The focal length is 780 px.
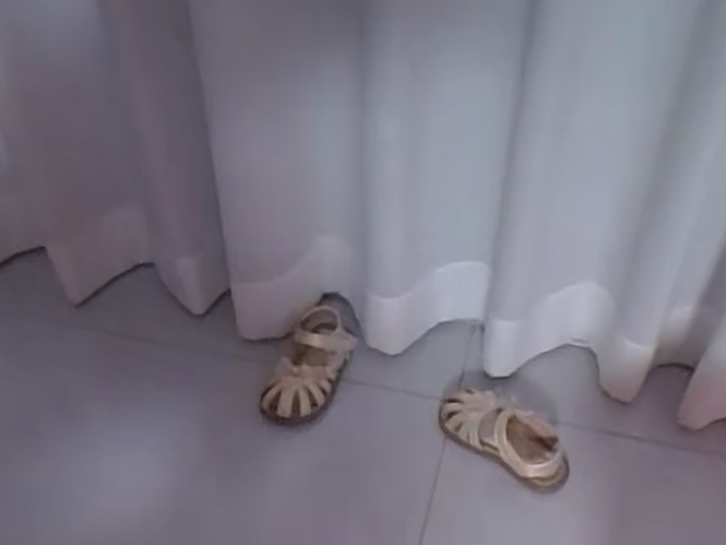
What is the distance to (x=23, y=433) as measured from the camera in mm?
993

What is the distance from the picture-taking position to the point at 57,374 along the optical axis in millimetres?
992

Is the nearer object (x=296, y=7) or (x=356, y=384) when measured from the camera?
(x=296, y=7)

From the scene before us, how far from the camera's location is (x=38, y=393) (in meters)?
0.996

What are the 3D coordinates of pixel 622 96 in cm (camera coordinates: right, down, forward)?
(26.3, -17.8, 78.5)

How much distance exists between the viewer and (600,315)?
90.7cm

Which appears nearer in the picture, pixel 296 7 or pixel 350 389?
pixel 296 7

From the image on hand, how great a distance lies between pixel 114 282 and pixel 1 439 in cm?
23.8

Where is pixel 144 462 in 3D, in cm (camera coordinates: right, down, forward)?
(-25.6, 22.4, 93.3)

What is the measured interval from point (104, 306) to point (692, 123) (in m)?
0.703

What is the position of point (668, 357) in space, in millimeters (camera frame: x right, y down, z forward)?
(369, 103, 922)

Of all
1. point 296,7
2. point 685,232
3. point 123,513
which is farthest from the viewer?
point 123,513

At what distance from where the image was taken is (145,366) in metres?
0.947

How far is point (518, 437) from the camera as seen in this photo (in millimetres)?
843

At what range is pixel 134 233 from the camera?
3.112 ft

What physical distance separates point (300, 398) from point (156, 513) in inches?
9.16

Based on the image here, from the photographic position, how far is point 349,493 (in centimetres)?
88.0

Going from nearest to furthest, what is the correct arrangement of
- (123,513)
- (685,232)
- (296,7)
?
1. (296,7)
2. (685,232)
3. (123,513)

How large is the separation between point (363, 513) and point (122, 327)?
0.366 m

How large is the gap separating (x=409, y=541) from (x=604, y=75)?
1.750 feet

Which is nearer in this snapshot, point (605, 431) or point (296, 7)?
point (296, 7)

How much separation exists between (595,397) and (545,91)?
0.362 metres

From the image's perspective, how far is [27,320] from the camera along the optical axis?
1.002 meters
